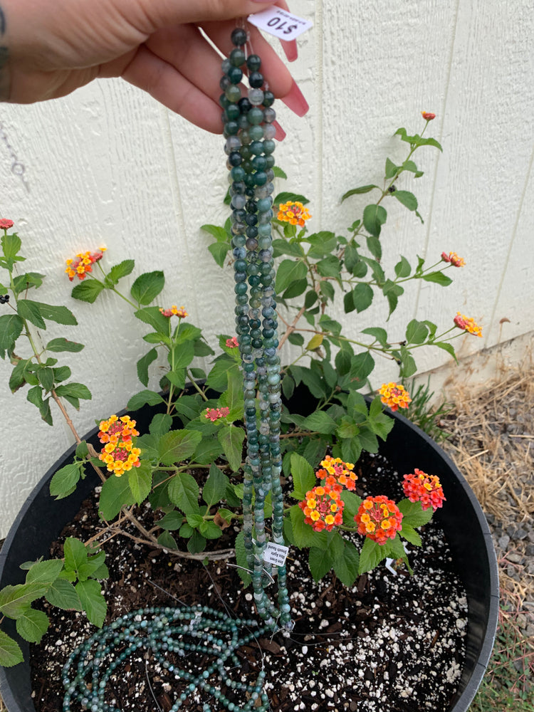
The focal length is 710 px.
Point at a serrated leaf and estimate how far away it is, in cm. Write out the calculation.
Pixel: (92, 601)
Edge pixels: (85, 581), (101, 626)
Span in the image = √((101 - 85)² + (626 - 581)²) = 48 px
True span ≈ 3.3 cm
Distance = focal length × true span / span in the image = 710 × 3.3 / 48 = 48.8 cm
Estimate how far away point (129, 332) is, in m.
0.63
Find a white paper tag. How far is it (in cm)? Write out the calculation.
Pixel: (280, 23)
Edge pixels: (248, 16), (309, 28)
Span in the image = √((309 - 248)² + (28 - 16)²) = 62 px
True span ≈ 3.0 cm
Distance = focal length × true span / span in the image = 710 × 3.0 / 62 = 34.4 cm
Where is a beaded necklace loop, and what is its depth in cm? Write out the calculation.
Pixel: (258, 314)
Edge pixels: (241, 28), (270, 626)
Span in the image = √((270 - 241)² + (626 - 28)²) = 599 px
True span ≈ 33.9 cm
Distance = focal length × true span / span in the image = 710 × 33.9 / 599 = 40.2 cm
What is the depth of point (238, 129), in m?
0.36
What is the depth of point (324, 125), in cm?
61.0
